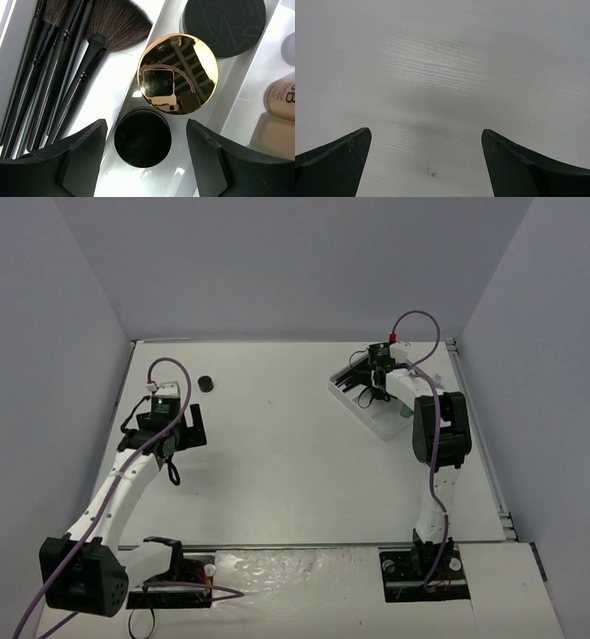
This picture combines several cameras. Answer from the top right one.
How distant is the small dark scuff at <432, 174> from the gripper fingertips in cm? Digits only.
15.5
